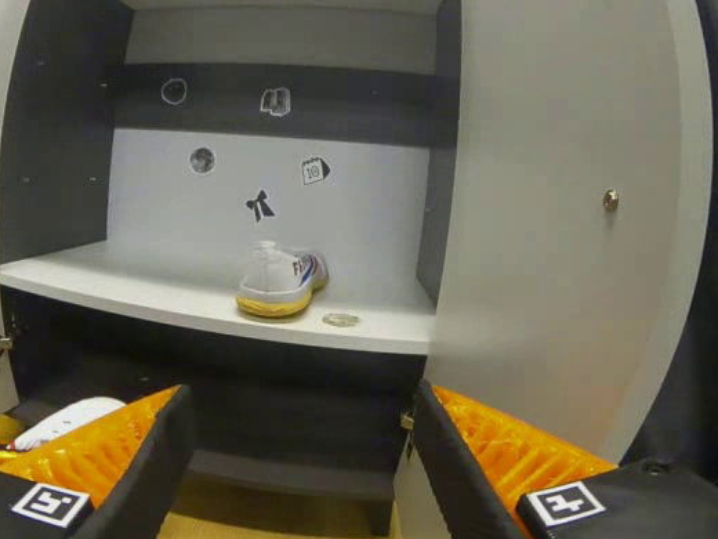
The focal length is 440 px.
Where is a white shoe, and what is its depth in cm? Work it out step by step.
Location: (282, 275)
Edges: (243, 273), (312, 291)
Size in pixels = √((312 - 243)² + (291 - 273)²) = 71 px
True size ≈ 7.0 cm
Distance = focal length × true size / size in pixels = 440 × 7.0 / 71 = 43.4 cm
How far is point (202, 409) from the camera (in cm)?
48.0
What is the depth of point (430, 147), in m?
0.62
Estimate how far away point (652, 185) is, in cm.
10.2
